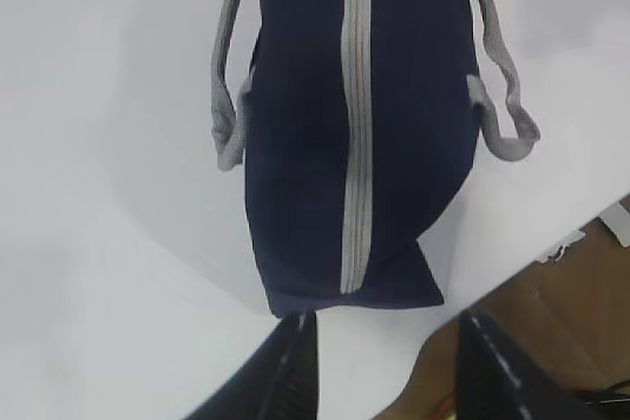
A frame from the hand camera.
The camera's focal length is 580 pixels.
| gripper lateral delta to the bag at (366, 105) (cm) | 1 to the left |
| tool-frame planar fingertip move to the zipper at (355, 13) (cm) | 1 to the left, 6 up |
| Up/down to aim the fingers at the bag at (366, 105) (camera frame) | up |
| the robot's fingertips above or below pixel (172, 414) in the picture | above |
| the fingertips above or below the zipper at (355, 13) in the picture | below |
